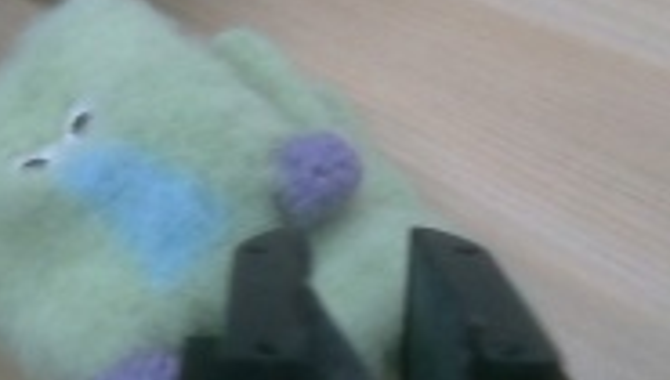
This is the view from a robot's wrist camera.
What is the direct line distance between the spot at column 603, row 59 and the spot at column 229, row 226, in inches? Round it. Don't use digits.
Five inches

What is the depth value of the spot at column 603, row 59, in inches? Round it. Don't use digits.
Seven inches

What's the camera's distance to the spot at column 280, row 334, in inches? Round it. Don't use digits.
Three inches

